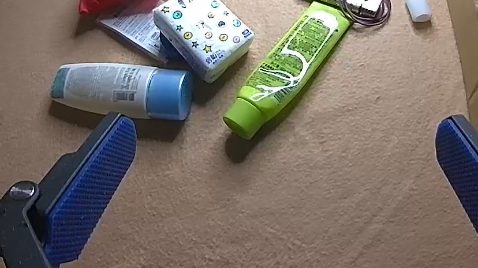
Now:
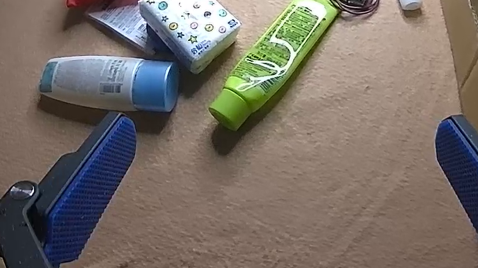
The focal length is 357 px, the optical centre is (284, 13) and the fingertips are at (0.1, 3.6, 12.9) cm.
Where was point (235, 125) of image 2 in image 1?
[248, 134]
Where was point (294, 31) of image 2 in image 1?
[306, 42]
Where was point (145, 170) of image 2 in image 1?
[158, 178]
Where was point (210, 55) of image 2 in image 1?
[224, 65]
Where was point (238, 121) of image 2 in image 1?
[251, 130]
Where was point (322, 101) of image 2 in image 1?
[334, 111]
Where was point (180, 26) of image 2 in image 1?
[194, 36]
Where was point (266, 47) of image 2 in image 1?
[280, 57]
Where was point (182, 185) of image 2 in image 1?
[194, 193]
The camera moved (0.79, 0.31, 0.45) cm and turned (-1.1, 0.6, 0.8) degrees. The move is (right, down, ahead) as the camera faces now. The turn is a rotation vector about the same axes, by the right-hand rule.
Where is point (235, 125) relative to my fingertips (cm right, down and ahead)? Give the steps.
Same point in image 1: (248, 134)
Lens distortion: too large to triangulate
Estimated depth ≈ 24.8 cm
Right of the camera ≈ -3.6 cm
Down from the camera ≈ 8.2 cm
From the fingertips = (right, down, depth) - fingertips = (-3.6, 8.2, 24.8) - (0.1, 3.6, 12.9) = (-3.7, 4.6, 11.9) cm
Between the fingers? no
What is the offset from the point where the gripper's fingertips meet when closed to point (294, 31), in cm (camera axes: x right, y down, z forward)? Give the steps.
Same point in image 1: (306, 42)
Lens distortion: small
With the camera's turn undone = (306, 42) rotated by (1.1, -0.6, -0.8) degrees = (303, 35)
Parallax in x = 303 - 294 = 9 px, too small to triangulate
Estimated depth ≈ 30.1 cm
Right of the camera = (x - centre x) · depth / focal length = (294 - 284) · 30.1 / 357 = 0.8 cm
Down from the camera = (y - centre y) · depth / focal length = (31 - 13) · 30.1 / 357 = 1.5 cm
From the fingertips = (right, down, depth) - fingertips = (0.8, 1.5, 30.1) - (0.1, 3.6, 12.9) = (0.7, -2.1, 17.2) cm
Between the fingers? no
